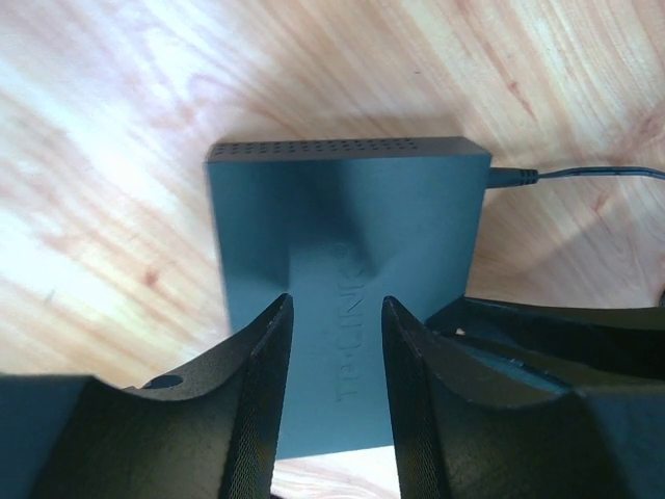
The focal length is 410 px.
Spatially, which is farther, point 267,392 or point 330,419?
point 330,419

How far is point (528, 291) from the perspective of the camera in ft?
0.690

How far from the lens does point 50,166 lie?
0.478ft

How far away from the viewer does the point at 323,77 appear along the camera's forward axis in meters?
0.145

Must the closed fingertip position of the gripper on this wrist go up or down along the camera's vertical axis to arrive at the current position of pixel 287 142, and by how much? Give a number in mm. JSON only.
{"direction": "up", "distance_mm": 61}

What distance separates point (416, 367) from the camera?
88 millimetres

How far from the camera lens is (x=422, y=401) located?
8.2 centimetres

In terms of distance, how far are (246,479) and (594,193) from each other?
7.39 inches

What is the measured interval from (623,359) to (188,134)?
187 mm

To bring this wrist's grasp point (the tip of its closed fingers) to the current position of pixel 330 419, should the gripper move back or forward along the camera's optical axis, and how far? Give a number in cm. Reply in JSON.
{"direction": "forward", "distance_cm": 4.9}

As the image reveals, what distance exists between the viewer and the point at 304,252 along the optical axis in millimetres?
149

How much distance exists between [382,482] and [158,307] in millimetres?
199

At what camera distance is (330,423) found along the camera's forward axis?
199 mm

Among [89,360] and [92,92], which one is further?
[89,360]

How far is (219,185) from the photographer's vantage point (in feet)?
0.434

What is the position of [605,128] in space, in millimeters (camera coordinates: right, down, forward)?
(113, -53, 171)

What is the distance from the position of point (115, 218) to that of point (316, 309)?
0.087 m

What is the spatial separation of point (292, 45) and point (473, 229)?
0.094m

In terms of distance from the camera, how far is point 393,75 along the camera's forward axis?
5.82 inches

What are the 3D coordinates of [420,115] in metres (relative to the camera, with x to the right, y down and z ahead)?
(0.031, -0.053, 0.157)

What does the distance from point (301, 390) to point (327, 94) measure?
12.7 cm

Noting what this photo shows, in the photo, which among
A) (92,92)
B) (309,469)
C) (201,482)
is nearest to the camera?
(201,482)

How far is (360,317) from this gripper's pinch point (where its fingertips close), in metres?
0.023

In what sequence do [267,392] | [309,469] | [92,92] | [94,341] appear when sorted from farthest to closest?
[309,469]
[94,341]
[92,92]
[267,392]

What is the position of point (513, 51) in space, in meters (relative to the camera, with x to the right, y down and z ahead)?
(0.065, -0.075, 0.150)

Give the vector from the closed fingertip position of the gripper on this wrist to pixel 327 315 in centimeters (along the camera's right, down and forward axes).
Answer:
(-0.4, 0.5, 1.7)

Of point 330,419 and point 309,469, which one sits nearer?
point 330,419
